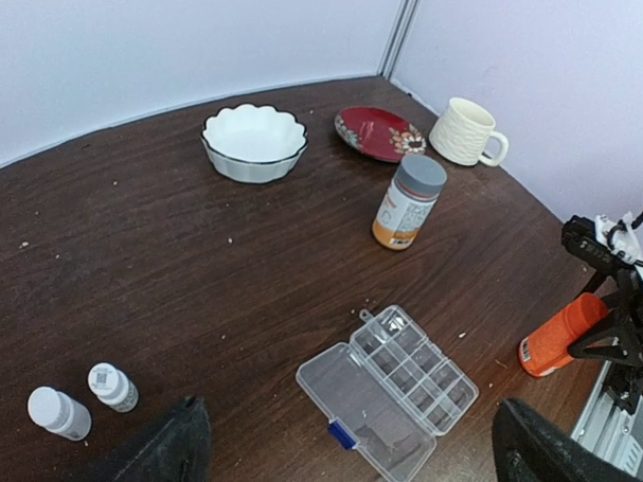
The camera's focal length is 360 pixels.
Input: Looking at this image, if the gripper moves 30 centimeters forward, will the fingertips stop short of the orange bottle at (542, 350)? True or false?
Output: false
Input: Would the fingertips undershoot the level of the white bowl at (252, 143) were the gripper moved 18 centimeters forward along its axis? True or false?
Output: true
Input: left or right: which way does the orange bottle go to reach the white bowl at (252, 143)?
Output: left
Input: Which way does the orange bottle have to go in the picture to reach the white bowl at (252, 143)? Up or down?
Output: up
